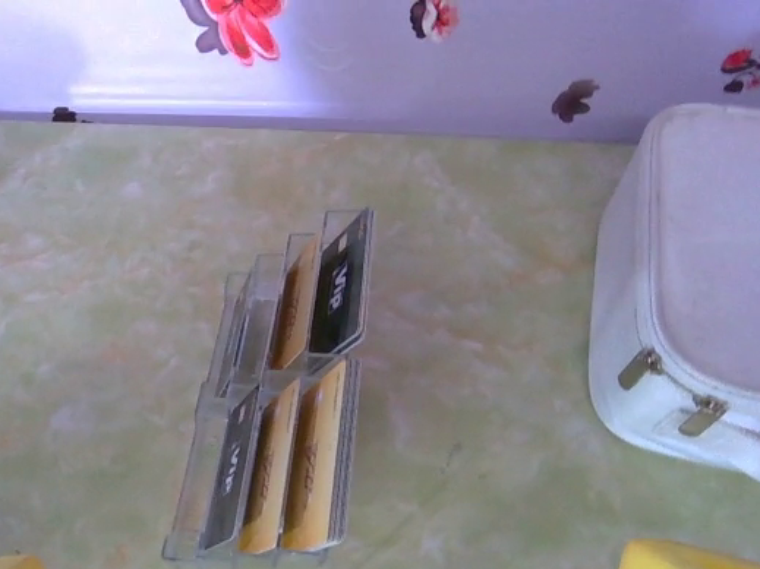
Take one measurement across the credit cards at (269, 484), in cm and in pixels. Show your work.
Physical span ≈ 8.7 cm
Edge pixels: (257, 553), (289, 385)
Span in the image = √((289 − 257)² + (553 − 385)²) = 171 px
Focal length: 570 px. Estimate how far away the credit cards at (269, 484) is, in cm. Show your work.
Distance = focal length × physical span ÷ span in the image = 570 × 8.7 ÷ 171 = 29.0 cm
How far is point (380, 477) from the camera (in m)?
0.36
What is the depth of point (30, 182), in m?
0.52
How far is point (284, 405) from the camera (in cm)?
30.4
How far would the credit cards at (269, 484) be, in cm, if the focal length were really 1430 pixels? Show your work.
Distance = focal length × physical span ÷ span in the image = 1430 × 8.7 ÷ 171 = 72.8 cm
